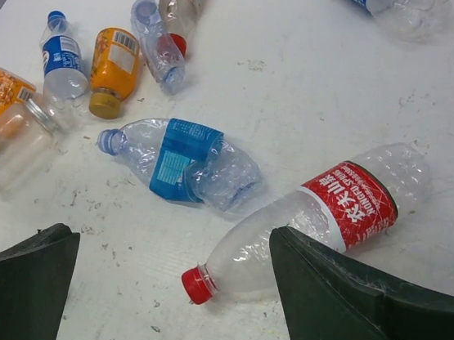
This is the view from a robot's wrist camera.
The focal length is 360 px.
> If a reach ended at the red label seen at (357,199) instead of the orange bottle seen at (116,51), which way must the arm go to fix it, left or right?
left
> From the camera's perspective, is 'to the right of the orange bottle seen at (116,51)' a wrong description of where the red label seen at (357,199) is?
no
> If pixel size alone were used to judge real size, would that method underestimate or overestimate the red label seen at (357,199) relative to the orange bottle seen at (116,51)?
overestimate
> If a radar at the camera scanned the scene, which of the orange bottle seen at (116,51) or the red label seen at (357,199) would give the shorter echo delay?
the red label
